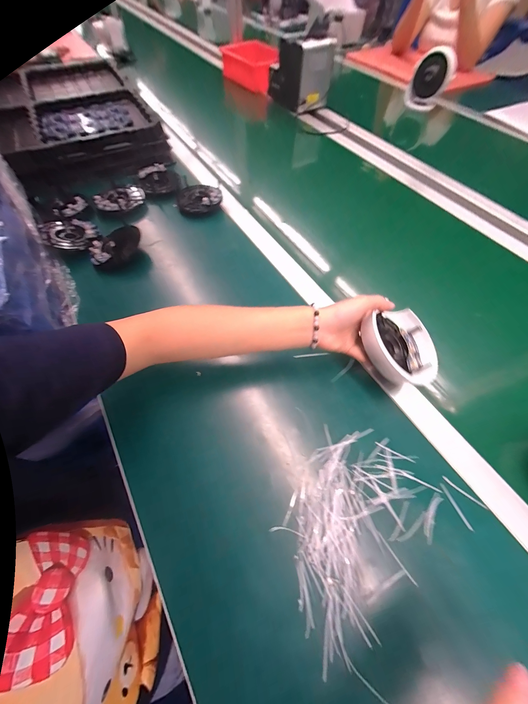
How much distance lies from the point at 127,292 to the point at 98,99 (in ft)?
1.785

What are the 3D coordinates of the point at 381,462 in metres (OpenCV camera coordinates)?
(0.145, 0.137, 0.301)

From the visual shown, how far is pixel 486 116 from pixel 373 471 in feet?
4.367

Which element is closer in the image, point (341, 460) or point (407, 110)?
point (341, 460)

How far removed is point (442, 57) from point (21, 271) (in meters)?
1.354

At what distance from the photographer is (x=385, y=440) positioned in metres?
0.311

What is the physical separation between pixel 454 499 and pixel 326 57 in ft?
4.127

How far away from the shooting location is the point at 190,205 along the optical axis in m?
0.515

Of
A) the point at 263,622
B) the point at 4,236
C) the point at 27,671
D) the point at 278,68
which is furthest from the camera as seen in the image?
the point at 278,68

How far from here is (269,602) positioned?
9.46 inches

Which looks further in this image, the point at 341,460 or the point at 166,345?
the point at 341,460

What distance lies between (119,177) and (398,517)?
805 mm

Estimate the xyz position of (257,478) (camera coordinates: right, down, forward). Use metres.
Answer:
(-0.008, 0.153, 0.294)

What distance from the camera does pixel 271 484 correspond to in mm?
290

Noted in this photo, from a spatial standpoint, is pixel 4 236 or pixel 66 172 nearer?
pixel 4 236

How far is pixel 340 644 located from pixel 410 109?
1.497 meters

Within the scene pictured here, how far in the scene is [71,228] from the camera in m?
0.471

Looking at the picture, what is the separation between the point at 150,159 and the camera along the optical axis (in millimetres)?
578

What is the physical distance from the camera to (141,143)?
552 millimetres

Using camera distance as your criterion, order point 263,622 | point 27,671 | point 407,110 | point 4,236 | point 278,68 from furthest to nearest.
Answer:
1. point 407,110
2. point 278,68
3. point 4,236
4. point 263,622
5. point 27,671

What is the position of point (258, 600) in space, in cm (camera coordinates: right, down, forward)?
(-0.5, 24.6, 24.0)

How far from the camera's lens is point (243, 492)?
28.7cm

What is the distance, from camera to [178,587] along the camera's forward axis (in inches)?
9.39
